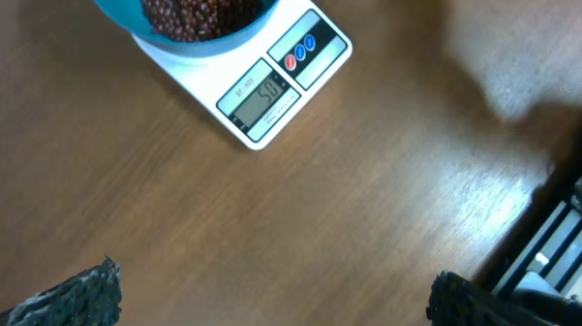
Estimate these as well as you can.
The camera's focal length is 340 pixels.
Q1. The distance from the gripper fingertips to the white scale near (253, 84) is what (inches)? Round it.
A1. About 10 in.

Q2. In the picture from the camera on the wrist, what's the up/down difference between the blue bowl near (118, 6) and the gripper's direction line (inches)? Round it.
A2. 3 in up.

Q3. Is the blue bowl near (118, 6) leftward or rightward of the gripper?
A3. Left.

Q4. how far ahead of the gripper tips is the blue bowl near (118, 6) along its axis
Answer in inches. Round it.
A4. About 9 in.

